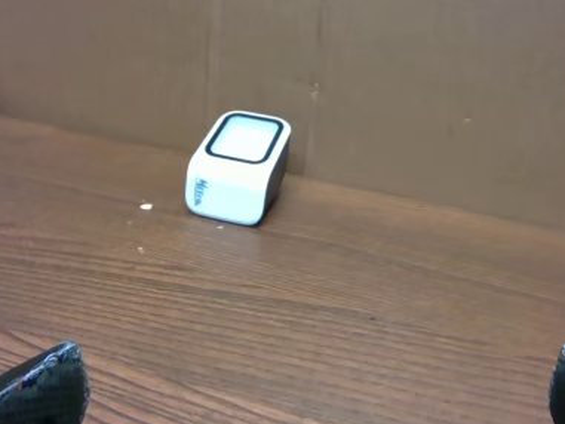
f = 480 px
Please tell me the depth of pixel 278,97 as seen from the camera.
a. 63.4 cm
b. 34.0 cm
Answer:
a
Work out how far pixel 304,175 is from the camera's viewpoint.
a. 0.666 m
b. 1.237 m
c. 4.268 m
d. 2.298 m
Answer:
a
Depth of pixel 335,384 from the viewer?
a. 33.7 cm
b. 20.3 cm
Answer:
a
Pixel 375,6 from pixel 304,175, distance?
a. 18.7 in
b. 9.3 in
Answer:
b
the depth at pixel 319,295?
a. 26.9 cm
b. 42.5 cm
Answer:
b
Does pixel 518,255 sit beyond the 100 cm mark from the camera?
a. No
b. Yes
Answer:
a
